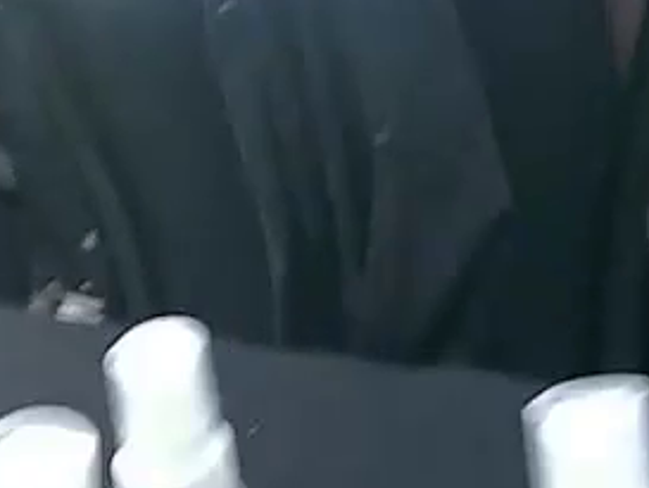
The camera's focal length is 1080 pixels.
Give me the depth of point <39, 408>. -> about 47.9 centimetres
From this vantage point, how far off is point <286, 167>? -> about 68.4 centimetres
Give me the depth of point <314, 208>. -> about 69.4 centimetres
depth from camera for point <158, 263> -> about 78.5 centimetres
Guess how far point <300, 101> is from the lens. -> about 66.7 centimetres
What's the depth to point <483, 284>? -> about 68.7 centimetres
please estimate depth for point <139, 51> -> about 71.1 centimetres
